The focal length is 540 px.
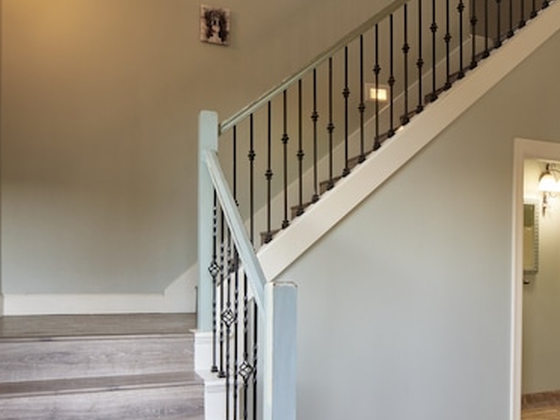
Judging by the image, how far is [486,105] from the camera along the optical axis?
3330 millimetres

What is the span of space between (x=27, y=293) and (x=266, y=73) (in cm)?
240

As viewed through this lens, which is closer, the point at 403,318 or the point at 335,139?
the point at 403,318

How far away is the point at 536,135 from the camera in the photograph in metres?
3.47

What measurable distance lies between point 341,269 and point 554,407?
10.9 ft

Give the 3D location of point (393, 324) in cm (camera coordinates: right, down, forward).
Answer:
(67, 67, 309)

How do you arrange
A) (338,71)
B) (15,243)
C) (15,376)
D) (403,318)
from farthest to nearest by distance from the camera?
(338,71), (15,243), (403,318), (15,376)

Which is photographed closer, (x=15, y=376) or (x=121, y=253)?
(x=15, y=376)

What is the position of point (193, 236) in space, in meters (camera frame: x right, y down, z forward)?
(-0.65, 0.21, 4.15)

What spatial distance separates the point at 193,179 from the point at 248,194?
1.49ft

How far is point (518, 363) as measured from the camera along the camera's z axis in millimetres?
3338

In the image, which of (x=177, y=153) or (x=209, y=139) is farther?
(x=177, y=153)

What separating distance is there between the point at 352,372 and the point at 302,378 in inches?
11.9

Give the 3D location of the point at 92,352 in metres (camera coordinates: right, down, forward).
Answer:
(-0.93, 0.71, 2.71)

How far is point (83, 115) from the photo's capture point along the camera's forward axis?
3942 millimetres

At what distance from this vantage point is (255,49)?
4381mm

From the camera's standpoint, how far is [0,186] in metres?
3.72

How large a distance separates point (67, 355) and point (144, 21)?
99.5 inches

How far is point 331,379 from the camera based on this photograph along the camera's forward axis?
2960 millimetres

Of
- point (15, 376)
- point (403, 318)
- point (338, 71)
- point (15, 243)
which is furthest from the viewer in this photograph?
point (338, 71)

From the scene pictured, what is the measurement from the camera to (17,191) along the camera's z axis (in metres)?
3.77

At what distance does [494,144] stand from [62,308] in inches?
122

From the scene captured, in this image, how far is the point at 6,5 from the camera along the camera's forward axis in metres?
3.80
